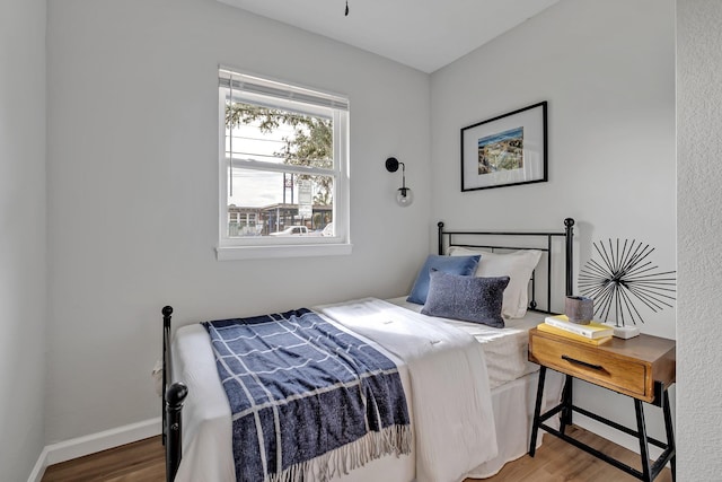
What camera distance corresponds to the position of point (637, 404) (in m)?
1.55

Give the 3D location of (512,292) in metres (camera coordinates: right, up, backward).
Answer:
(0.97, -0.33, -2.26)

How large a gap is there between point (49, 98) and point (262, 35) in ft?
4.21

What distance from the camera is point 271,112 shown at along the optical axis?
2.54 meters

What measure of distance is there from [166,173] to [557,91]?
2.49m

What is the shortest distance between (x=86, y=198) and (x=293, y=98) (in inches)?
56.1

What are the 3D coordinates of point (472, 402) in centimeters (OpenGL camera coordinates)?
(51, -74, -162)

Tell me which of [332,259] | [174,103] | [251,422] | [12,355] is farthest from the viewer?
[332,259]

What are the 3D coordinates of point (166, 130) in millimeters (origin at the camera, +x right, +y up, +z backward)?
(-1156, 657, -2105)

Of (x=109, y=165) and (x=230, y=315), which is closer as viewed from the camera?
(x=109, y=165)

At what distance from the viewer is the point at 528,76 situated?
245 centimetres

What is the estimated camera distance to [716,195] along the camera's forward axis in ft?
2.85

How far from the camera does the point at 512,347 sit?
189 cm

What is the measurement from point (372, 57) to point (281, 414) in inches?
107

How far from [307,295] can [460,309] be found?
1113 millimetres

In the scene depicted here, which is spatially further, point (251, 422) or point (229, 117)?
point (229, 117)

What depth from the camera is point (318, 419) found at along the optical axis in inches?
49.4

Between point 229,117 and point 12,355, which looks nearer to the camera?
point 12,355

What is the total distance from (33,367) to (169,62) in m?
1.76

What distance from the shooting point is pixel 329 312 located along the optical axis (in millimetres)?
2295

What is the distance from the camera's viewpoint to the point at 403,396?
1449 mm

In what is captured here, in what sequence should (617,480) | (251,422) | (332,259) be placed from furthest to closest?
(332,259)
(617,480)
(251,422)

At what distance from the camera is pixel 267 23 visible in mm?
2424
